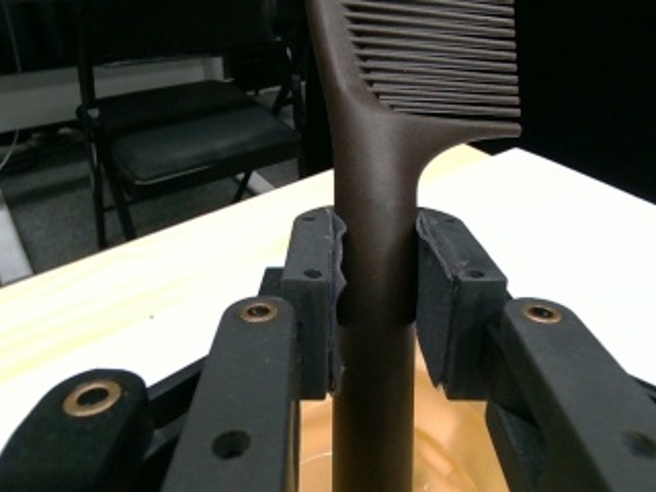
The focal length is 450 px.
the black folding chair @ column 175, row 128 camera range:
0.95 metres
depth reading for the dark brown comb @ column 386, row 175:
0.10 metres
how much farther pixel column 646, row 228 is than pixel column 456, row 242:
0.26 metres
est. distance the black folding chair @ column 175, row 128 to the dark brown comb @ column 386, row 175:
0.95 metres
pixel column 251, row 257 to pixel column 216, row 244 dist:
0.03 metres
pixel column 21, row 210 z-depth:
1.41 metres
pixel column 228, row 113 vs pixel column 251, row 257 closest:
Pixel column 251, row 257
